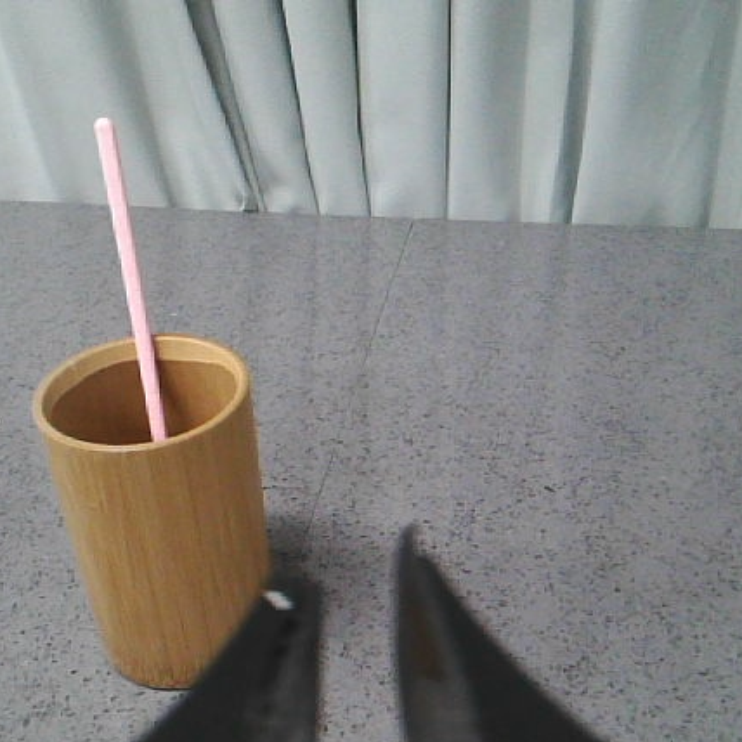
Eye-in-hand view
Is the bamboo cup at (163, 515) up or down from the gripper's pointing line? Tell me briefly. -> Go down.
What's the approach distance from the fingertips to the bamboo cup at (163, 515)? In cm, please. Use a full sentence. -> Moving straight along its axis, the tool tip reaches the level of the bamboo cup at (163, 515) after 18 cm.
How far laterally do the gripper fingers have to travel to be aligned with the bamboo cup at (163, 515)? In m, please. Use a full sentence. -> The horizontal offset in the image from the tool tip to the bamboo cup at (163, 515) is 0.07 m left.
